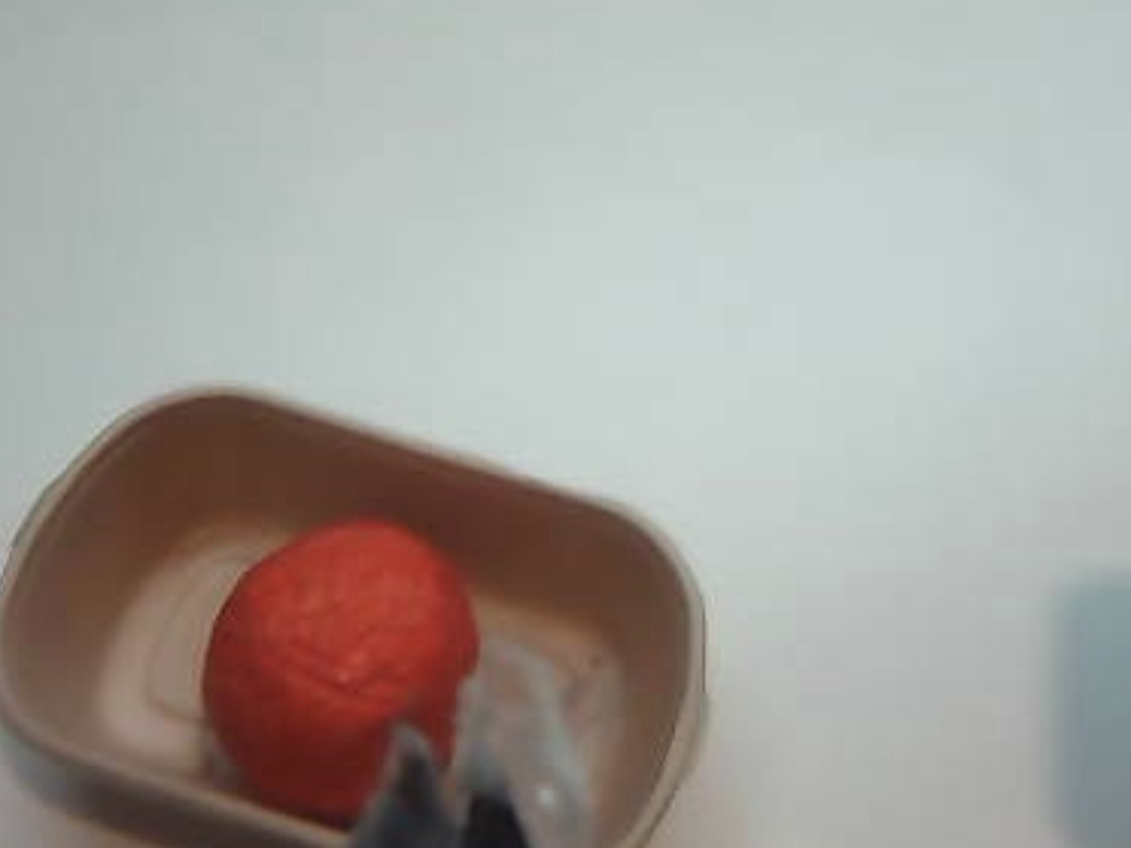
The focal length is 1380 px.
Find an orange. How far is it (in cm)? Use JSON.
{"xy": [335, 667], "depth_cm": 33.9}
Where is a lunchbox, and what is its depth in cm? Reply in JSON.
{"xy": [71, 563], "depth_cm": 39.5}
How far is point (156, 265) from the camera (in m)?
0.500
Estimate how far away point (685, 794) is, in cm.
39.2
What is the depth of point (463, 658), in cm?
35.8
